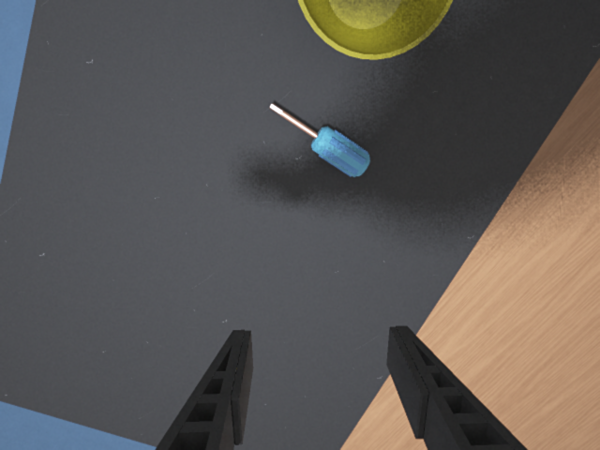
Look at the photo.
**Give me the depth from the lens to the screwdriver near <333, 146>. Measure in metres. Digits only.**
0.272

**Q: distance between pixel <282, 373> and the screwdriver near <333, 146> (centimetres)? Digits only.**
24.6

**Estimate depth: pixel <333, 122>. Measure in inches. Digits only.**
11.4

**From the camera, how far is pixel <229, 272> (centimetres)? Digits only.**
33.0

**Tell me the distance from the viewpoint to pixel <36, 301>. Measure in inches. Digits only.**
13.2

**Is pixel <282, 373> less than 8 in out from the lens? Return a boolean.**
False

